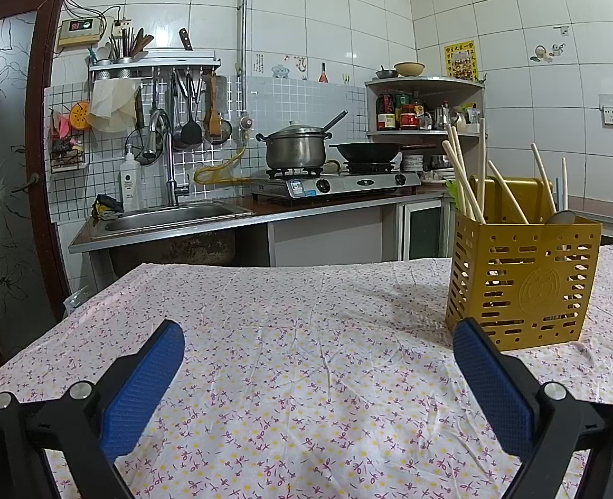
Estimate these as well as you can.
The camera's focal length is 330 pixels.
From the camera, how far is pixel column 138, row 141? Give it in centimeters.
118.6 centimeters.
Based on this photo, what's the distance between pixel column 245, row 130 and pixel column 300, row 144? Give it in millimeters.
350 millimeters.
